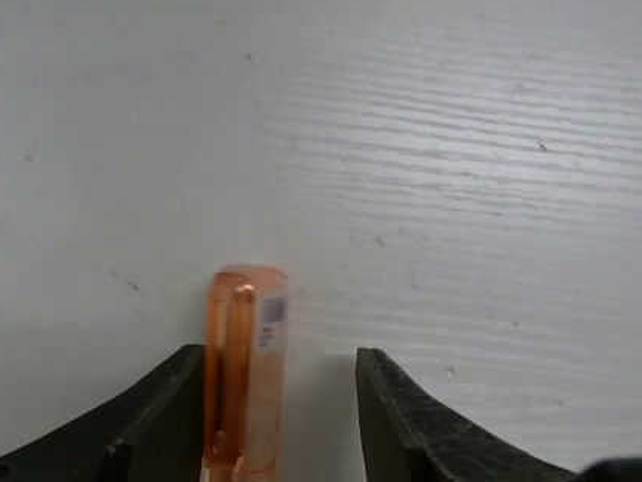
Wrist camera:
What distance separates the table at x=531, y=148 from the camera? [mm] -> 162
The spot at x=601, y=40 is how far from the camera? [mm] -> 164
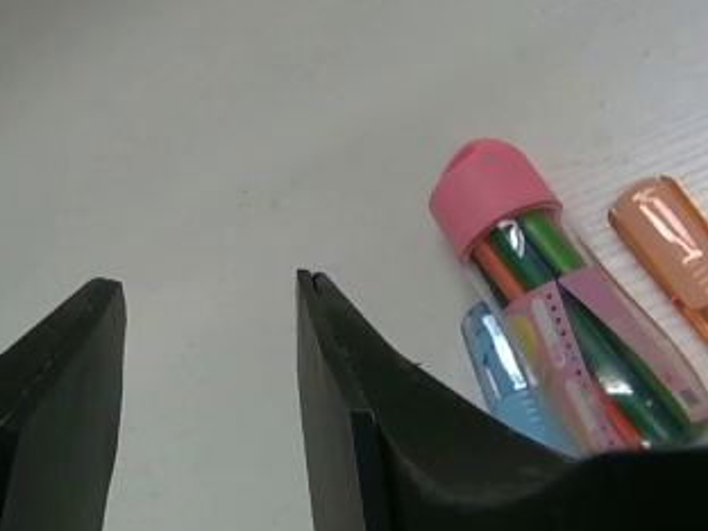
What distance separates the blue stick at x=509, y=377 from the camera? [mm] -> 335
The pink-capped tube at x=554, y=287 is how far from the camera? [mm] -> 308
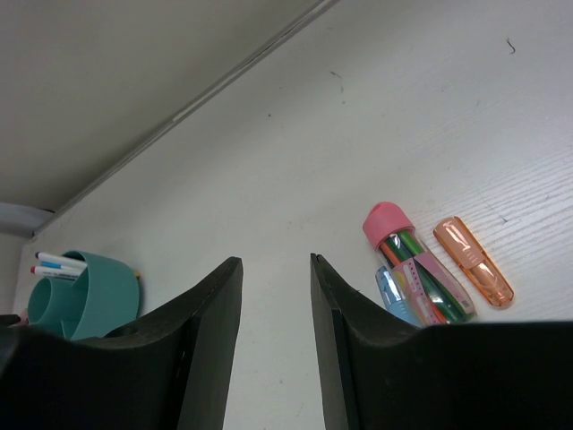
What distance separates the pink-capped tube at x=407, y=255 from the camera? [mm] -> 301
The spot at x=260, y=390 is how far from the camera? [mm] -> 380
